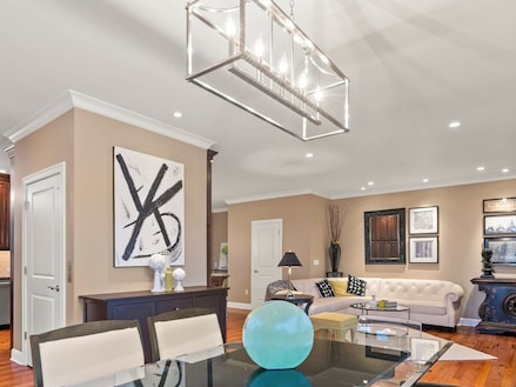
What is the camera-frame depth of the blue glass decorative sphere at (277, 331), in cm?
156.7
